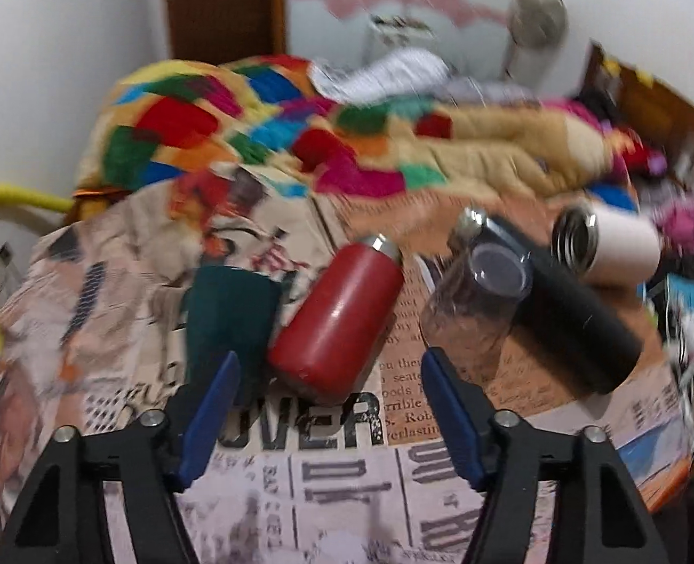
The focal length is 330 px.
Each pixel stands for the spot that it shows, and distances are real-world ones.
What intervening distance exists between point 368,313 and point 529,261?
5.59 inches

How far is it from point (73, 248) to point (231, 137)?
14.65 inches

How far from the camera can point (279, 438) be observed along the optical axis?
8.23 inches

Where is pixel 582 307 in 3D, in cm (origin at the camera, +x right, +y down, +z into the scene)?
(19.1, 2.2, 21.4)

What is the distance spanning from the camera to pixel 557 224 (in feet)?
1.00

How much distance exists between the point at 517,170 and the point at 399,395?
1.741ft

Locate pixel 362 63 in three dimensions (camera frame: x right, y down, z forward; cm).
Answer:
(11.2, -133.5, 168.7)

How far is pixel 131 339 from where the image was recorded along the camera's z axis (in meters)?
0.35

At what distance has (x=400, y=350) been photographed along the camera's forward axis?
0.25 metres

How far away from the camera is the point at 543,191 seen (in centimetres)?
56.3

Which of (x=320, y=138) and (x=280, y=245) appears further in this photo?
(x=320, y=138)

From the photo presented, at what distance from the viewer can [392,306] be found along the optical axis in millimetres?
241

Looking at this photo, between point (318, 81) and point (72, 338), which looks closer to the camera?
point (72, 338)

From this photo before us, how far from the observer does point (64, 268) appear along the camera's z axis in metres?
0.39

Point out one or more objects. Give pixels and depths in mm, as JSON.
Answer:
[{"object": "newsprint-covered table", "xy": [340, 485], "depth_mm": 190}]

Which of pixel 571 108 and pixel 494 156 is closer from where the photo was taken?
pixel 494 156

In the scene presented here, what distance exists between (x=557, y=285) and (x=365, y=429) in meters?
0.19

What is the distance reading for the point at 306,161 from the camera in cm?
58.1
